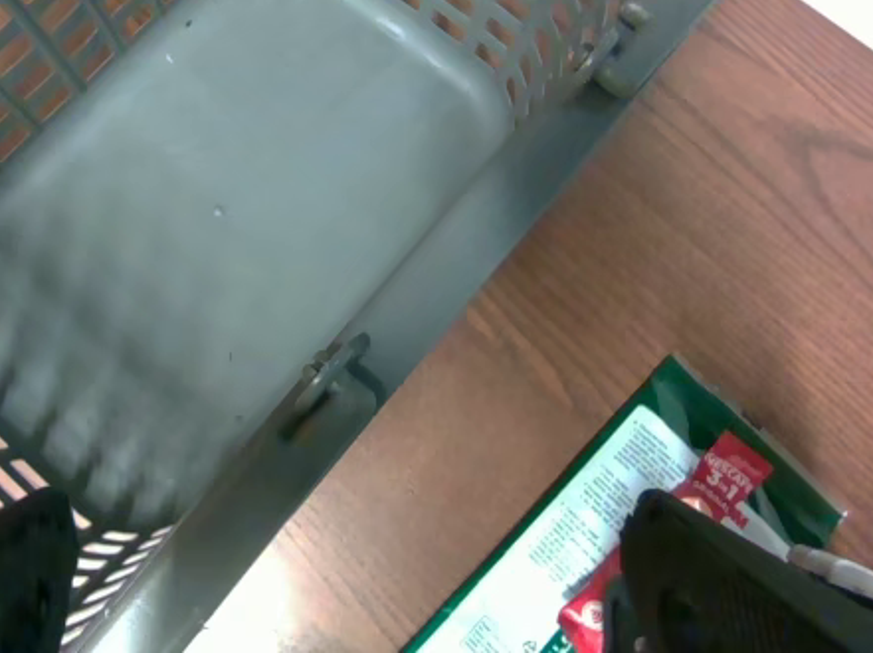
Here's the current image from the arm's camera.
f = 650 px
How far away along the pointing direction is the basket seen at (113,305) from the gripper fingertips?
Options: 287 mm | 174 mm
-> 287 mm
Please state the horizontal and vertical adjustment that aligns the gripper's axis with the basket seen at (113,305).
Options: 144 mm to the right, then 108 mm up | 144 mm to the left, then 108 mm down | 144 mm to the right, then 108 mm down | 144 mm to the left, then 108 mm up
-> 144 mm to the left, then 108 mm down
